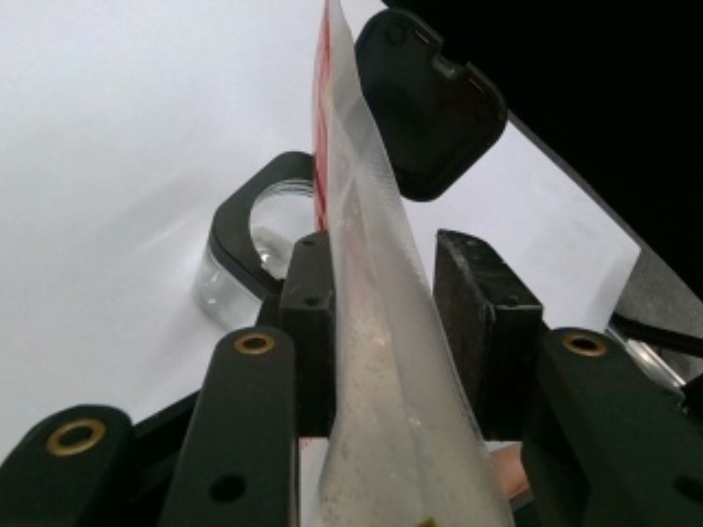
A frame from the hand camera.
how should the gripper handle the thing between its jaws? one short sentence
Close gently and evenly, since it's soft, flexible plastic that could deform or tear.
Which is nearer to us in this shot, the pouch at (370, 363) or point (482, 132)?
It looks like the pouch at (370, 363) is nearer.
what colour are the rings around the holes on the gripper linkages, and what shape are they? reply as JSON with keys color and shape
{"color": "brass", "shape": "round"}
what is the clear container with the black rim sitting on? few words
the white surface
